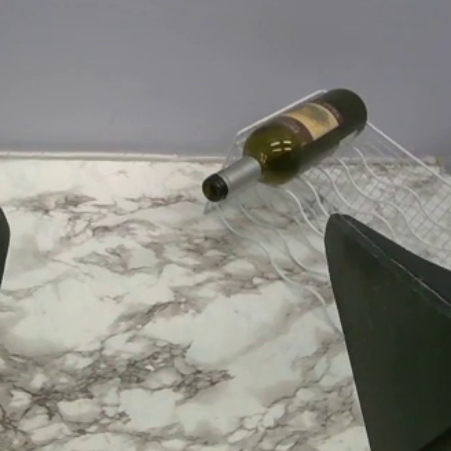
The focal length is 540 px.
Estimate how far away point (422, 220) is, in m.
0.866
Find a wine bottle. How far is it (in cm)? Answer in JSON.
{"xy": [290, 143], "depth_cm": 61.7}
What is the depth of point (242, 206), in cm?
77.0
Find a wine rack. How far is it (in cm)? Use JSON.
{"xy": [403, 195], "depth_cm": 90.2}
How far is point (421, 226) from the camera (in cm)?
85.6
